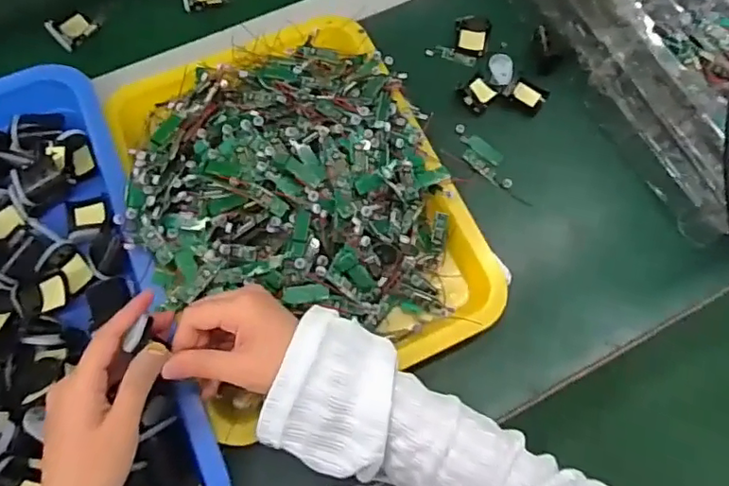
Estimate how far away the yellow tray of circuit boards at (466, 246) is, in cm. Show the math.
Opposite edges: (282, 28), (405, 369)
True size ~ 30.9 cm
Size in pixels = sqrt((405 - 282)**2 + (369 - 28)**2) = 363 px
Focal length ~ 570 px
Distance = focal length * true size / size in pixels = 570 * 30.9 / 363 = 48.5 cm
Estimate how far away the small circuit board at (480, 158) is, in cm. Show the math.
Opposite edges: (460, 144), (506, 185)
True size ~ 5.9 cm
Size in pixels = sqrt((506 - 460)**2 + (185 - 144)**2) = 62 px
Distance = focal length * true size / size in pixels = 570 * 5.9 / 62 = 54.2 cm
